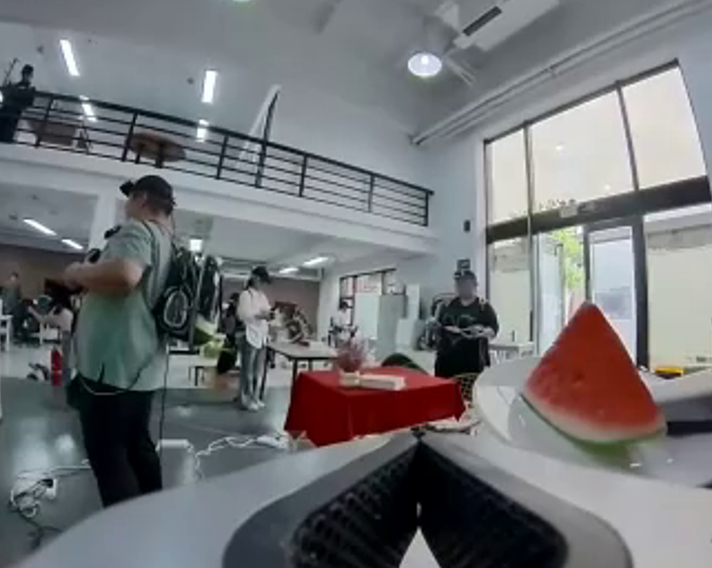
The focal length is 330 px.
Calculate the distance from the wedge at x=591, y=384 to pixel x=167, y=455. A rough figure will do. About 2.9 m, straight-line.
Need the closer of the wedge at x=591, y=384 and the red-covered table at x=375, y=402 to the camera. The wedge is the nearer one.
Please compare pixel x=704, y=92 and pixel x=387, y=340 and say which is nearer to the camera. Pixel x=704, y=92 is nearer the lens.
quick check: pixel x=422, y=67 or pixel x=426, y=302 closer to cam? That would be pixel x=422, y=67.
